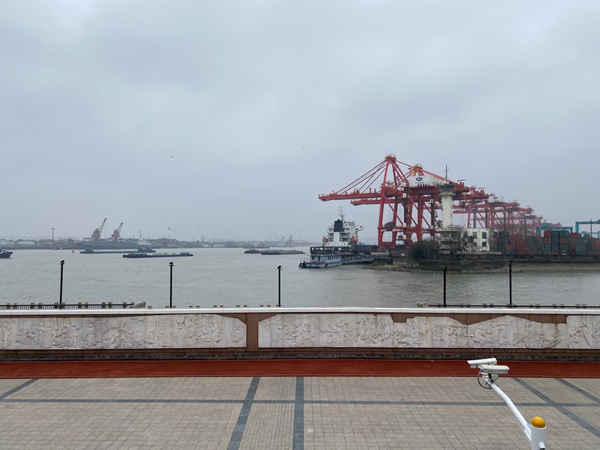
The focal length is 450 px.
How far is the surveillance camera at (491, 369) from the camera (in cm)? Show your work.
Edges: (478, 368), (509, 369)
Actual size ≈ 38.2 cm
Size in the image = √((509 - 478)² + (369 - 368)²) = 31 px
Distance = focal length × actual size / size in the image = 450 × 38.2 / 31 = 554.5 cm
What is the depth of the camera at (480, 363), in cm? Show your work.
Edges: (468, 364), (497, 361)
Actual size ≈ 37.7 cm
Size in the image = √((497 - 468)² + (364 - 361)²) = 29 px
Distance = focal length × actual size / size in the image = 450 × 37.7 / 29 = 585.0 cm
